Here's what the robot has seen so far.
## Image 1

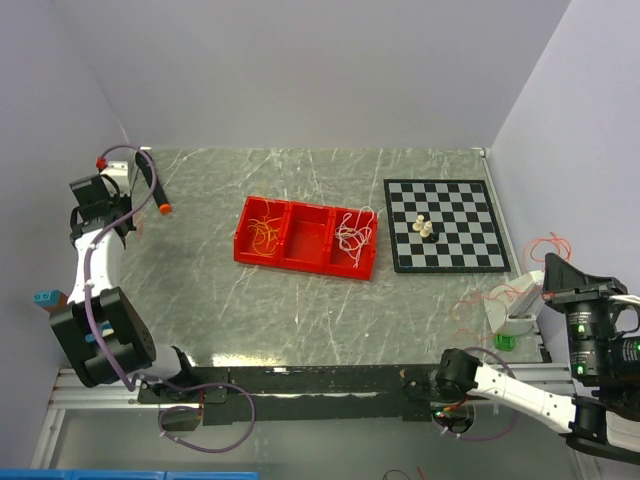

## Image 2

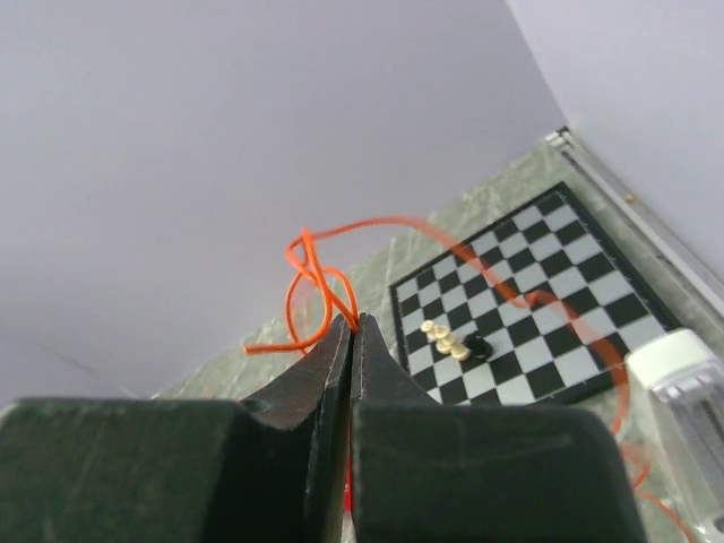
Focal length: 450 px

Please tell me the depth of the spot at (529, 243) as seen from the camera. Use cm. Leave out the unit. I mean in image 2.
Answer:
61.3
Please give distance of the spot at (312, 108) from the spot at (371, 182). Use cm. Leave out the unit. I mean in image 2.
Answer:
16.7
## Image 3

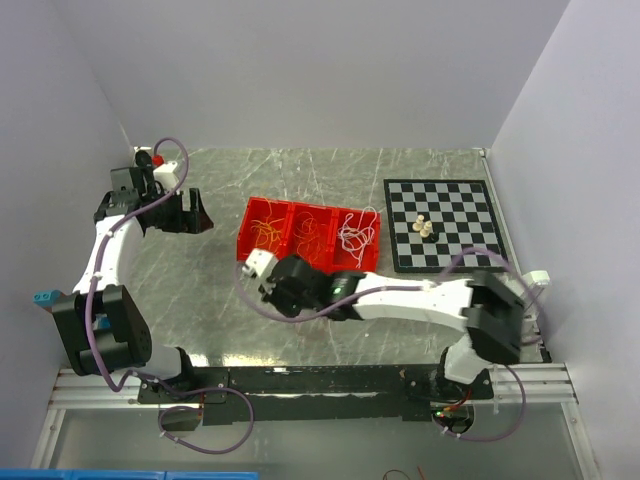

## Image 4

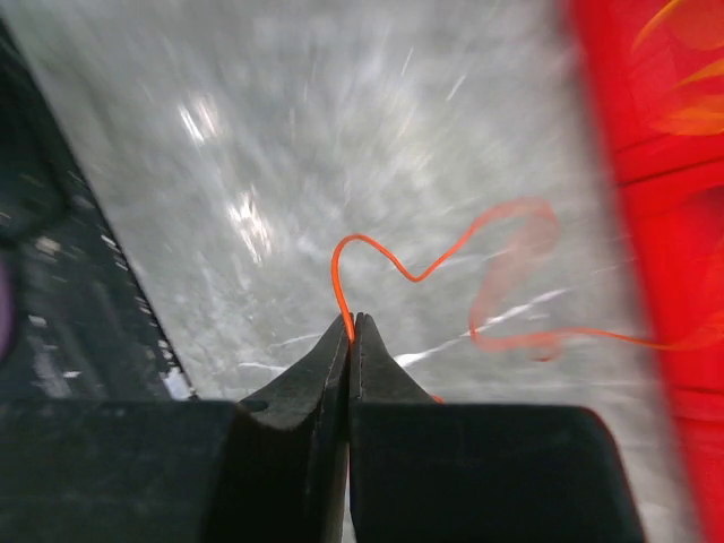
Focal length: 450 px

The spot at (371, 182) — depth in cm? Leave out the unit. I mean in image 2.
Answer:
81.4
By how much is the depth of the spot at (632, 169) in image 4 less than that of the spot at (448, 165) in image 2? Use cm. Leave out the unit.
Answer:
59.1
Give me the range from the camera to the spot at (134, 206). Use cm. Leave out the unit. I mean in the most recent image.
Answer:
24.6
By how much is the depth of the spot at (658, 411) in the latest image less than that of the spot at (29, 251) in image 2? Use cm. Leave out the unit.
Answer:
62.7
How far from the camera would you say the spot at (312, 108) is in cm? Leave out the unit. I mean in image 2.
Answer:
72.8
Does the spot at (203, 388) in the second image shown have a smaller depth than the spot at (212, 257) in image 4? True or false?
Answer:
false
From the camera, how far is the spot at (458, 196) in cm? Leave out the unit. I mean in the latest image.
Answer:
24.4
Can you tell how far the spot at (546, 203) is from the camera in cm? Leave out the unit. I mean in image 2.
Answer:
63.8
